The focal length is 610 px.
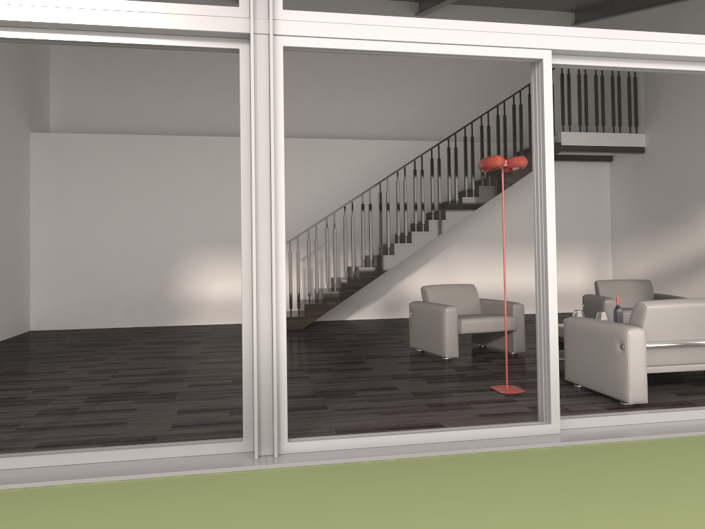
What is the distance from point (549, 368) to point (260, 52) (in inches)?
93.1

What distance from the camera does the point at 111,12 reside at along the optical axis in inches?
121

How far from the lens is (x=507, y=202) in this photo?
35.0 ft

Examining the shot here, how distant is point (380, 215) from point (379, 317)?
1918mm

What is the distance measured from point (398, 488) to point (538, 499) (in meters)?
0.60

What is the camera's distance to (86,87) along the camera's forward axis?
10.4 metres

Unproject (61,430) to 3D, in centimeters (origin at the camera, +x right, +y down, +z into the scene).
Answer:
(-179, 117, 374)

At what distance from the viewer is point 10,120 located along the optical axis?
846 centimetres

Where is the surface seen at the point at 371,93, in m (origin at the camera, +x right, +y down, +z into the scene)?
(0.35, -2.73, 11.29)

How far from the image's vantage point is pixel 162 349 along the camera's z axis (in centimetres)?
707

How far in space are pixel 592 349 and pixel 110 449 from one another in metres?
3.30

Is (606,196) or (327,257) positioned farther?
(606,196)

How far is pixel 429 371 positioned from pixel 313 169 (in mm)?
5296

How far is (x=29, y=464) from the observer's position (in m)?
3.02

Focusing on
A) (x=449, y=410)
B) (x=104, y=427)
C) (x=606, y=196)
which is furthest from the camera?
(x=606, y=196)

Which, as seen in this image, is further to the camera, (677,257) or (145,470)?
(677,257)

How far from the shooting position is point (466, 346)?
6.94 meters

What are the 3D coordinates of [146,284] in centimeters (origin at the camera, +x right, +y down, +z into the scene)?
(-321, 67, 951)

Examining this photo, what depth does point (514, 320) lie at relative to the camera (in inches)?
245

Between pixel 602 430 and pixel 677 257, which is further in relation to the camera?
pixel 677 257

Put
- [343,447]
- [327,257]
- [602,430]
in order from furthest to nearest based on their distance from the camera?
1. [327,257]
2. [602,430]
3. [343,447]

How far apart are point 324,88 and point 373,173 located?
2.08 m

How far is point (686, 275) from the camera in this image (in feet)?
30.0
